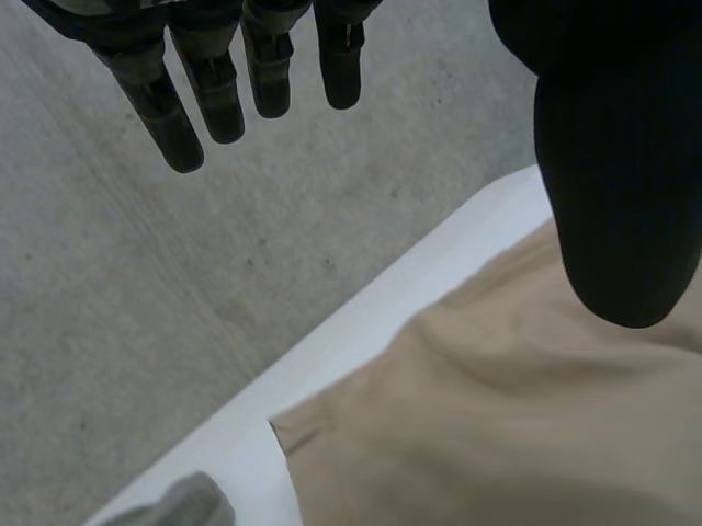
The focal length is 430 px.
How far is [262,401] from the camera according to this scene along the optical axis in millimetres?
549

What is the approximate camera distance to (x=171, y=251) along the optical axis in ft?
2.070

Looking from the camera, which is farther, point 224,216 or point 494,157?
point 494,157

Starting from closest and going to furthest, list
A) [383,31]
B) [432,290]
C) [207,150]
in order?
[432,290], [207,150], [383,31]

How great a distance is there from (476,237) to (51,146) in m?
0.601

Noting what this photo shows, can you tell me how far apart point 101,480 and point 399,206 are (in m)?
0.641

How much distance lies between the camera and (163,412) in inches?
23.63

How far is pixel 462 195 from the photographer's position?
918mm

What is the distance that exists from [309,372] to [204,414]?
0.663 ft

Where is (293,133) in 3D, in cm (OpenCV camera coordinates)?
(-10.2, -23.2, 74.6)

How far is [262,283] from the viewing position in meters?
0.690

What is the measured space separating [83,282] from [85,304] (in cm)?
2.9

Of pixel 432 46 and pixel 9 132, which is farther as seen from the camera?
pixel 432 46

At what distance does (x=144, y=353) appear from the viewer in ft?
1.962

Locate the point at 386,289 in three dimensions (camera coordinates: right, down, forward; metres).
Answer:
(0.053, 0.036, 0.667)

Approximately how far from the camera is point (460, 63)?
0.960 m

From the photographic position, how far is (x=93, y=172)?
1.947 feet

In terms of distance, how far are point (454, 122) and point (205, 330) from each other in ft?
2.194

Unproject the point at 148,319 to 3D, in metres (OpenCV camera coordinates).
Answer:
(-0.287, 0.075, 0.605)

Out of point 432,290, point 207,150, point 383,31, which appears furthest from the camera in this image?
point 383,31

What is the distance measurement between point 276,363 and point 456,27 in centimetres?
83.2

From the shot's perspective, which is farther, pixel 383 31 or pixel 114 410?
pixel 383 31

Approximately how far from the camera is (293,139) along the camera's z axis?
0.745 m
